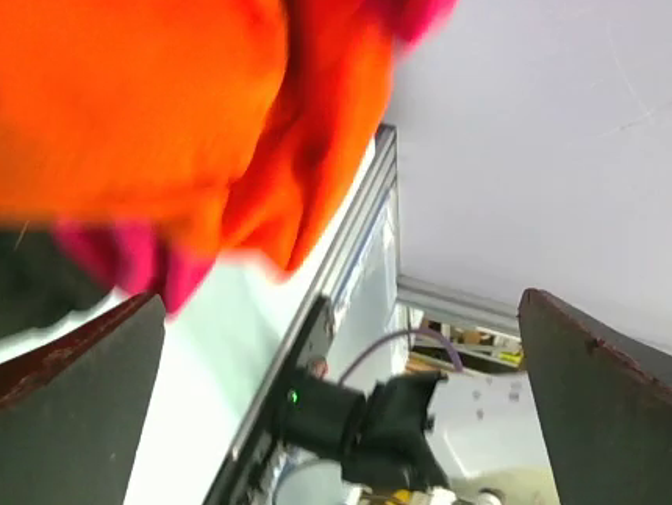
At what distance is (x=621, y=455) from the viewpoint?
0.310 ft

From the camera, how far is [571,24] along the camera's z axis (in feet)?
1.621

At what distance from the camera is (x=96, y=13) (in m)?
0.110

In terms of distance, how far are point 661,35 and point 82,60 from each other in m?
0.495

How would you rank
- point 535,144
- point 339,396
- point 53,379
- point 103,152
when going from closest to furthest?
point 53,379 → point 103,152 → point 339,396 → point 535,144

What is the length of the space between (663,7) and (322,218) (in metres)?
0.412

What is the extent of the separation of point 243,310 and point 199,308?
60 mm

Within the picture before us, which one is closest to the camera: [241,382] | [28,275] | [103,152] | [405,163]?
[103,152]

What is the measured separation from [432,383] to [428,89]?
0.291 m

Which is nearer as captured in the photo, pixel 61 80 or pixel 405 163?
pixel 61 80

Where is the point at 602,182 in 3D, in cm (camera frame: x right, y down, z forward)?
(27.1, -7.2, 61.2)

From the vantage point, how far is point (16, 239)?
166 mm

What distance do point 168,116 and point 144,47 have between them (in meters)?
0.016

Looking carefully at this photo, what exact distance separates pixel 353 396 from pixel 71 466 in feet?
1.389

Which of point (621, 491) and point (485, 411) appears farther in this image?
point (485, 411)

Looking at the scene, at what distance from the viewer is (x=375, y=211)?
0.661 metres

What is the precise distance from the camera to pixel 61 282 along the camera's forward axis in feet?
0.640

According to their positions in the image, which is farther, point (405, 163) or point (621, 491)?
point (405, 163)

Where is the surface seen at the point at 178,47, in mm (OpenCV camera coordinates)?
(-33, -44, 128)

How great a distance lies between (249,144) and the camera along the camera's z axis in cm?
15.7

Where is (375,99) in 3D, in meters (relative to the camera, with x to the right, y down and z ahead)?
(0.013, -0.049, 0.194)

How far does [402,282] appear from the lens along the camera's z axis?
871 millimetres

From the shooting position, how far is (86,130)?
12.0 cm
